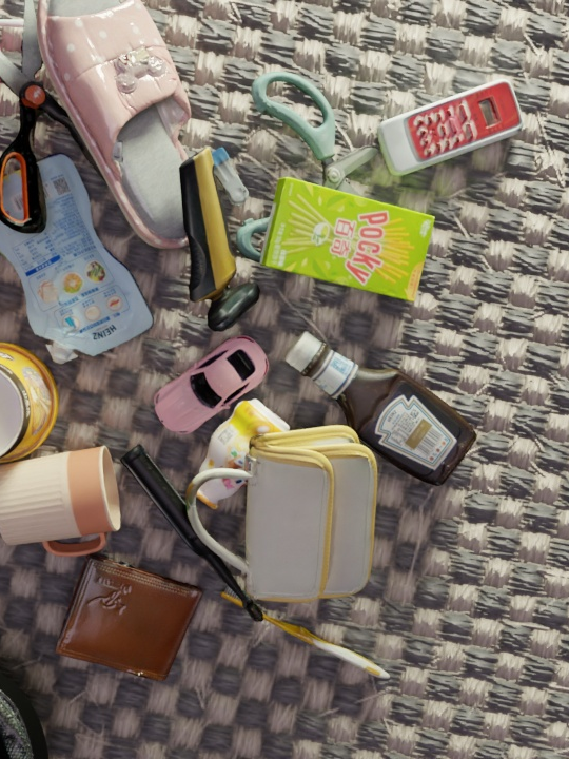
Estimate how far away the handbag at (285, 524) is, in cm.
90.3
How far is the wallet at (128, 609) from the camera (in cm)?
95.6
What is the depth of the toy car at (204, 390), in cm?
94.1
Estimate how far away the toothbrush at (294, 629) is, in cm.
97.3
